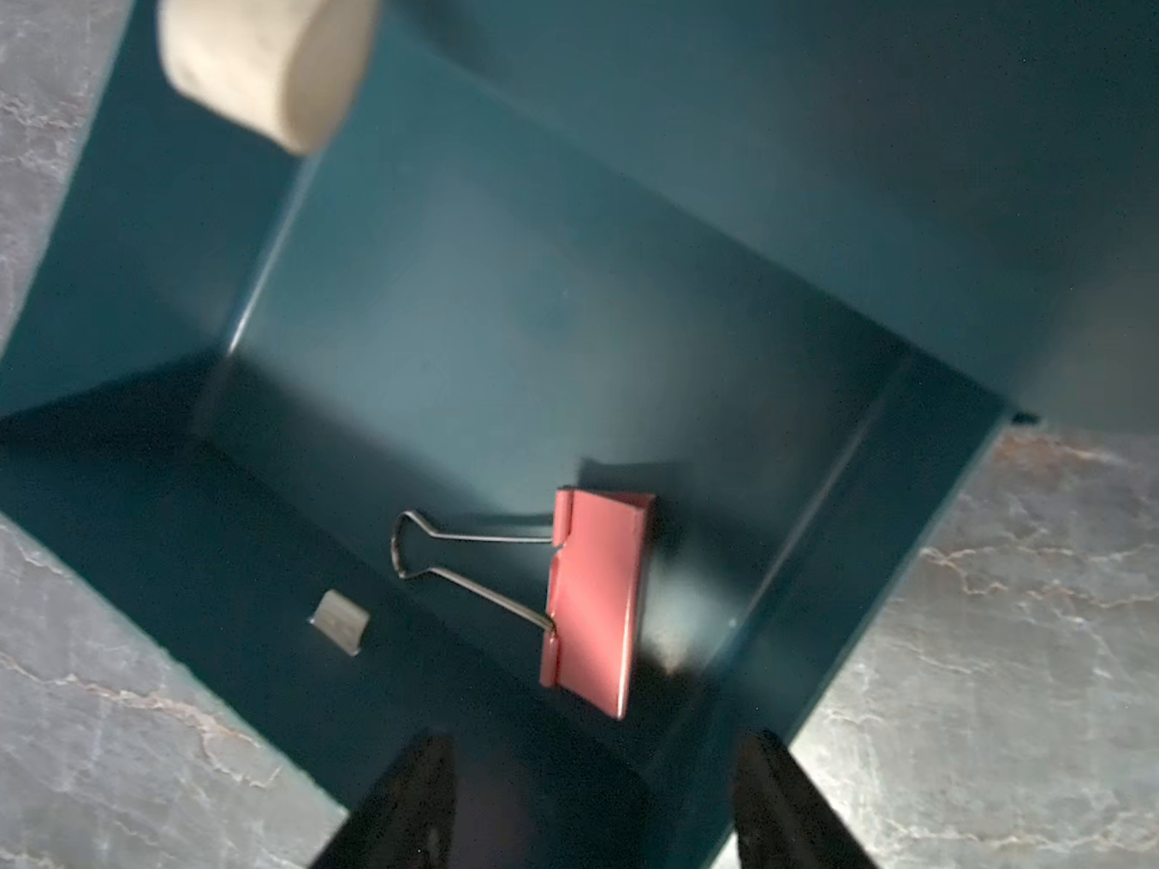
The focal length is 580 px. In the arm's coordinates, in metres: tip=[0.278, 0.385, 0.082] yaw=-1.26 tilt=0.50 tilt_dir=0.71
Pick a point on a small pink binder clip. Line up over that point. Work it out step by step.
Small pink binder clip: at (597, 535)
Going straight down, the gripper lands at: (632, 655)
Error right in the picture ≈ -0.009 m
Error up in the picture ≈ 0.028 m
Picture right, in the arm's axes = (cos(yaw), sin(yaw)) = (cos(-1.26), sin(-1.26)) = (0.306, -0.952)
Picture up, in the arm's axes = (-sin(yaw), cos(yaw)) = (0.952, 0.306)
Move = error right × picture right + error up × picture up = -0.009 × (0.306, -0.952) + 0.028 × (0.952, 0.306) = (0.024, 0.017) m
Goal = tip + move = (0.278, 0.385) + (0.024, 0.017) = (0.302, 0.402) m
Distance to move = √(0.024² + 0.017²) = 0.029 m
Lined up to begin with (within 0.02 m)? 0.029 ≥ 0.02, so no
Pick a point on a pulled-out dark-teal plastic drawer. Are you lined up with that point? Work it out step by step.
Pulled-out dark-teal plastic drawer: at (432, 321)
Going straight down, the gripper lands at: (632, 655)
Error right in the picture ≈ -0.063 m
Error up in the picture ≈ 0.083 m
Picture right, in the arm's axes = (cos(yaw), sin(yaw)) = (cos(-1.26), sin(-1.26)) = (0.306, -0.952)
Picture up, in the arm's axes = (-sin(yaw), cos(yaw)) = (0.952, 0.306)
Move = error right × picture right + error up × picture up = -0.063 × (0.306, -0.952) + 0.083 × (0.952, 0.306) = (0.060, 0.085) m
Goal = tip + move = (0.278, 0.385) + (0.060, 0.085) = (0.338, 0.470) m
Distance to move = √(0.060² + 0.085²) = 0.104 m
Lined up (within 0.02 m)? 0.104 ≥ 0.02, so no
